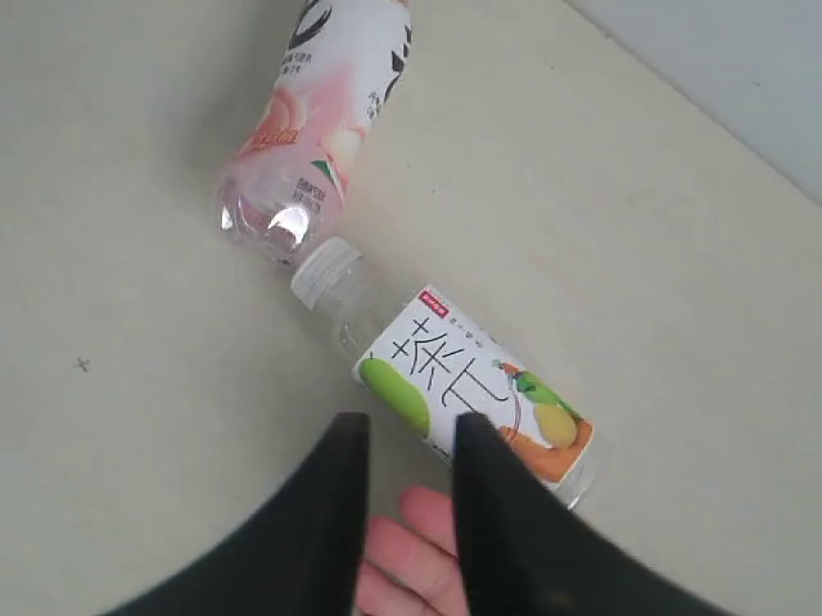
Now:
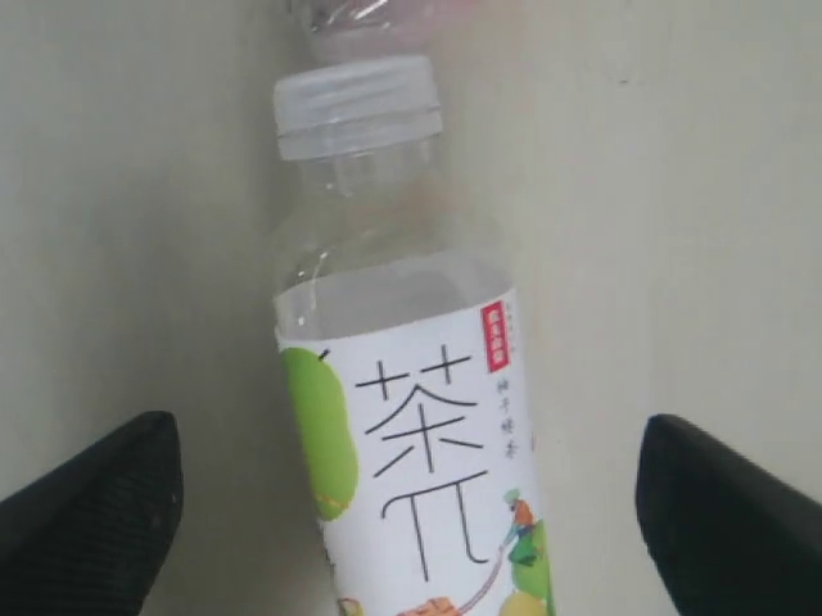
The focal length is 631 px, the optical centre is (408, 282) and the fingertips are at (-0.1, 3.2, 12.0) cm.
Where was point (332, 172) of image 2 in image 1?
[330, 294]
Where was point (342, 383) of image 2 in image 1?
[386, 361]
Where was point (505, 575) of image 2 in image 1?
[523, 399]
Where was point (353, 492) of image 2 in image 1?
[425, 404]
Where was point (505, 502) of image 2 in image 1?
[495, 367]
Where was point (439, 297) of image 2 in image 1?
[399, 305]
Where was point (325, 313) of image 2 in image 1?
[362, 342]
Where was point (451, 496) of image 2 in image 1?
[466, 377]
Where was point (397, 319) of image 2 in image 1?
[388, 322]
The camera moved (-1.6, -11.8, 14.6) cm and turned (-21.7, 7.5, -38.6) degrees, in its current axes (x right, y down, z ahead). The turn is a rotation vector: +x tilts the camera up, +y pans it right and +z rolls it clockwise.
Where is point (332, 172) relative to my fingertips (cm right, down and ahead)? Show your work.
In image 1: (330, 294)
Lens distortion: small
Corrected for the turn = (330, 294) rotated by (21.7, -7.5, 38.6) degrees = (335, -28)
Shift in y = -28 − 172 = -200 px
Pixels from centre = -28 − 282 = -310 px
Depth = (focal length × move down − pixels from centre × move ahead) / shift = (631 × (-11.8) − (-310) × 14.6) / (-200) = (-7445.8 − (-4526)) / (-200) = -2919.8 / (-200) = 14.6 cm
Right of the camera = (x − centre x) × depth / focal length = (332 − 408) × 14.6 / 631 = -1.8 cm
Down from the camera = (y − centre y) × depth / focal length = (172 − 282) × 14.6 / 631 = -2.5 cm
Offset = (right, down, depth) − fingertips = (-1.8, -2.5, 14.6) − (-0.1, 3.2, 12.0) = (-1.7, -5.7, 2.6) cm
Would the fingertips close on that exact spot? no
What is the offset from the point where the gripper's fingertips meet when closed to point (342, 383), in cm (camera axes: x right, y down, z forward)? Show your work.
In image 1: (386, 361)
Lens distortion: small
Corrected for the turn = (386, 361) rotated by (21.7, -7.5, 38.6) degrees = (340, 74)
Shift in y = 74 − 383 = -309 px
Pixels from centre = 74 − 282 = -208 px
Depth = (focal length × move down − pixels from centre × move ahead) / shift = (631 × (-11.8) − (-208) × 14.6) / (-309) = (-7445.8 − (-3036.8)) / (-309) = -4409 / (-309) = 14.3 cm
Right of the camera = (x − centre x) × depth / focal length = (342 − 408) × 14.3 / 631 = -1.5 cm
Down from the camera = (y − centre y) × depth / focal length = (383 − 282) × 14.3 / 631 = 2.3 cm
Offset = (right, down, depth) − fingertips = (-1.5, 2.3, 14.3) − (-0.1, 3.2, 12.0) = (-1.4, -0.9, 2.3) cm
Would the fingertips close on that exact spot? no
